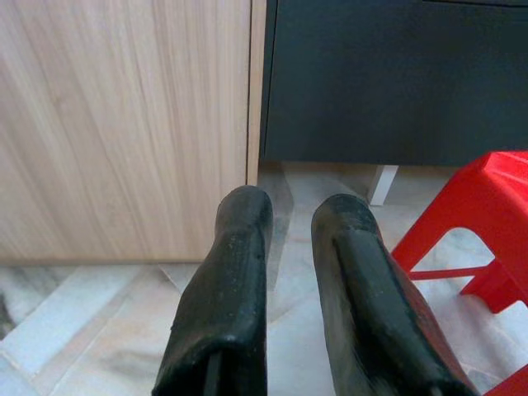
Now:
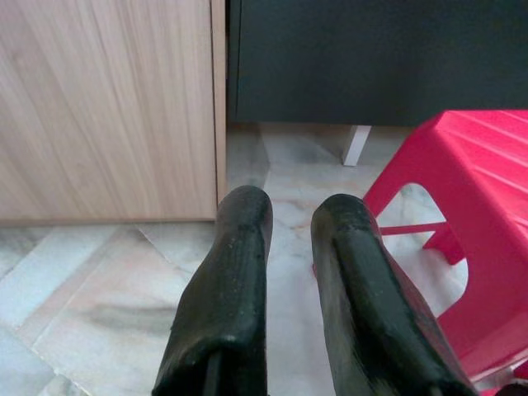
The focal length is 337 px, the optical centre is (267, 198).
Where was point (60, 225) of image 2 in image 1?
[84, 265]
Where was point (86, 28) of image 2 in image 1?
[127, 74]
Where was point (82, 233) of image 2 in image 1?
[105, 274]
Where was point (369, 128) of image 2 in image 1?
[396, 167]
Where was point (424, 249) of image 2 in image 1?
[461, 295]
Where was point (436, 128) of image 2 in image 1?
[483, 170]
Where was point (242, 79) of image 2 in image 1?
[271, 120]
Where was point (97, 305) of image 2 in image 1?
[117, 351]
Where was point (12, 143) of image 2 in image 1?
[46, 184]
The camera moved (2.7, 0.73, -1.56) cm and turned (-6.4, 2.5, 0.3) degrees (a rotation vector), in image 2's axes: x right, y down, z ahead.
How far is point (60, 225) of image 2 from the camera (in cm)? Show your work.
In image 1: (84, 265)
Lens distortion: small
Without the rotation = (84, 265) rotated by (6.4, -2.5, -0.3) degrees = (68, 229)
Shift in x = 68 − 60 = 8 px, too small to triangulate
Depth by eye ≈ 78.0 cm
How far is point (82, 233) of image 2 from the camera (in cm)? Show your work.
In image 1: (105, 274)
Lens distortion: small
Without the rotation = (105, 274) rotated by (6.4, -2.5, -0.3) degrees = (90, 237)
Shift in x = 90 − 82 = 8 px, too small to triangulate
Depth by eye ≈ 77.3 cm
